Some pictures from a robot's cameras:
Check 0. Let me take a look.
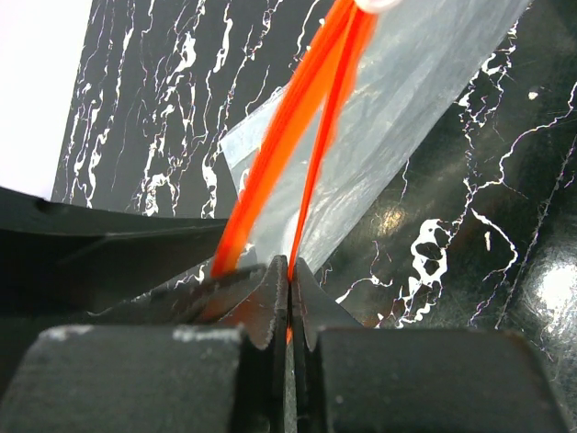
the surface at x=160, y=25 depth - 41 cm
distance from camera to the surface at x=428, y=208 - 24 cm
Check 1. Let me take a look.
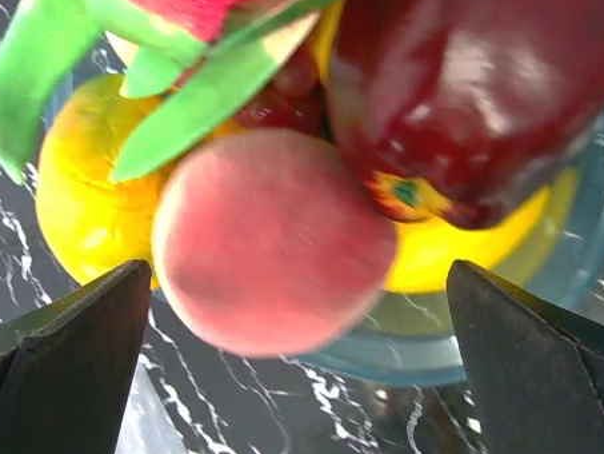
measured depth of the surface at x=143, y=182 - 18 cm
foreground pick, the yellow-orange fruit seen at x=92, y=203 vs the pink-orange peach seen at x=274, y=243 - the pink-orange peach
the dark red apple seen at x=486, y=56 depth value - 11 cm
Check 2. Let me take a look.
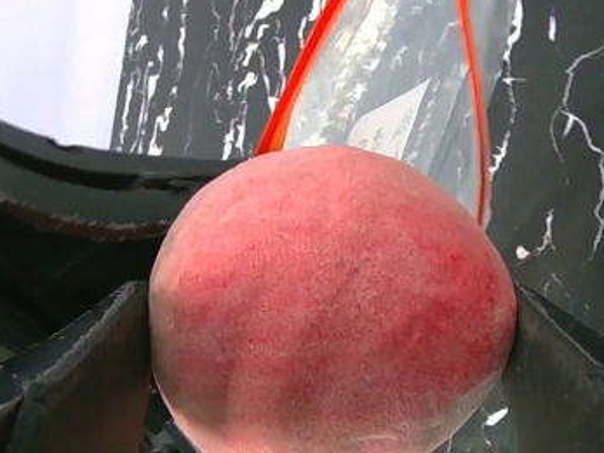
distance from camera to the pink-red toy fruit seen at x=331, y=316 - 12 cm
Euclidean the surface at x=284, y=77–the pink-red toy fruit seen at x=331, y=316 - 34 cm
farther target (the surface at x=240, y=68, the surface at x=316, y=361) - the surface at x=240, y=68
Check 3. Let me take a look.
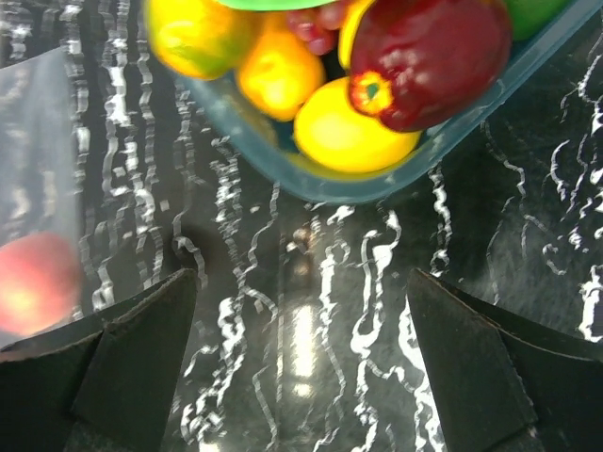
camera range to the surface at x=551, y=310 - 26 cm
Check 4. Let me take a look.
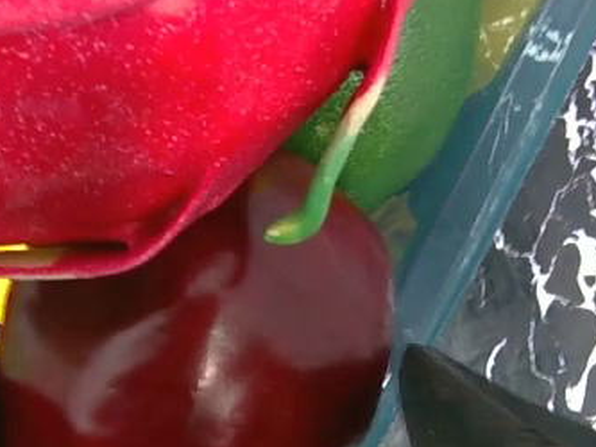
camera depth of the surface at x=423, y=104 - 16 cm
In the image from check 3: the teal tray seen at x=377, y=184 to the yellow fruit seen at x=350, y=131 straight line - 4 cm
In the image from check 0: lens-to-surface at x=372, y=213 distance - 26 cm
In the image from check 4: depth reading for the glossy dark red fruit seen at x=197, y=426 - 11 cm
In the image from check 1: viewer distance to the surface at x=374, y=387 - 28 cm
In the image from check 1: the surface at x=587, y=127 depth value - 11 cm
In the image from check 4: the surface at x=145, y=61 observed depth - 7 cm
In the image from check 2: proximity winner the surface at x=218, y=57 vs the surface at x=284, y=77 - the surface at x=284, y=77
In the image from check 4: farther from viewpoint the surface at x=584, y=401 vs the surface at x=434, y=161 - the surface at x=584, y=401
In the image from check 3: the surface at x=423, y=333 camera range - 13 cm
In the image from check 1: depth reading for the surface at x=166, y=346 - 36 cm
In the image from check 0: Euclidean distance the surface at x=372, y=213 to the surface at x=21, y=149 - 54 cm
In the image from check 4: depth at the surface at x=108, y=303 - 11 cm
